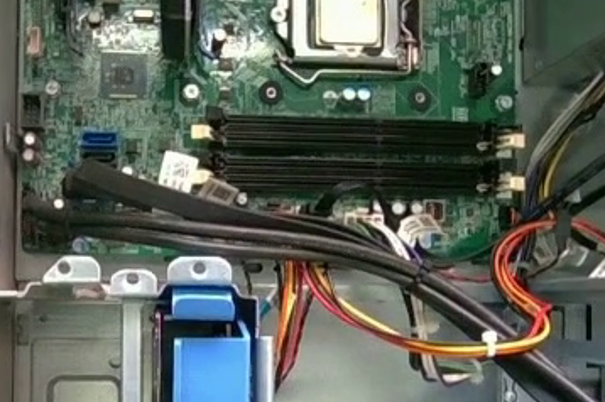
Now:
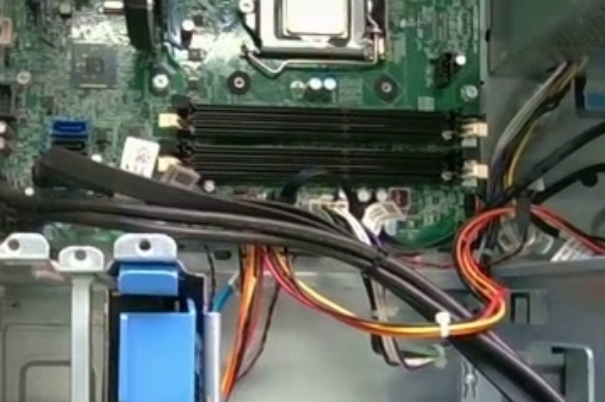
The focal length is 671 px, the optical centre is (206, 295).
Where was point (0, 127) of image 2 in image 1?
[29, 139]
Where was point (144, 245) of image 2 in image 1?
[199, 269]
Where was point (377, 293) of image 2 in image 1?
[417, 309]
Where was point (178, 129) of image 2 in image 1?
[210, 140]
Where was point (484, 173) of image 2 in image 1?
[520, 185]
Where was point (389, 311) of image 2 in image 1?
[429, 328]
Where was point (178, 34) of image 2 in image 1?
[209, 44]
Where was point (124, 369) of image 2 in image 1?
[178, 395]
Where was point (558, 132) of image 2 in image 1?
[594, 143]
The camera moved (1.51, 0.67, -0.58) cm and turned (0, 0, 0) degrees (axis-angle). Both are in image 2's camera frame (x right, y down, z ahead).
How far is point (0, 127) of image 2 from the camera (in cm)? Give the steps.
In image 1: (29, 139)
Lens distortion: small
Without the rotation = (29, 139) rotated by (0, 0, 0) degrees = (29, 139)
Parallax in x = 29 - 0 = 29 px
Pixels from centre = 29 - 206 = -177 px
Depth = (focal length × move right - pixels from centre × move ahead) / parallax = (671 × 1.51 - (-177) × (-0.58)) / 29 = (1013.21 - 102.66) / 29 = 910.55 / 29 = 31.4 cm
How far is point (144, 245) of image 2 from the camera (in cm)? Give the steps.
In image 1: (199, 269)
Lens distortion: small
Without the rotation = (199, 269) rotated by (0, 0, 0) degrees = (199, 269)
Parallax in x = 199 - 144 = 55 px
Pixels from centre = 199 - 206 = -7 px
Depth = (focal length × move right - pixels from centre × move ahead) / parallax = (671 × 1.51 - (-7) × (-0.58)) / 55 = (1013.21 - 4.06) / 55 = 1009.15 / 55 = 18.3 cm
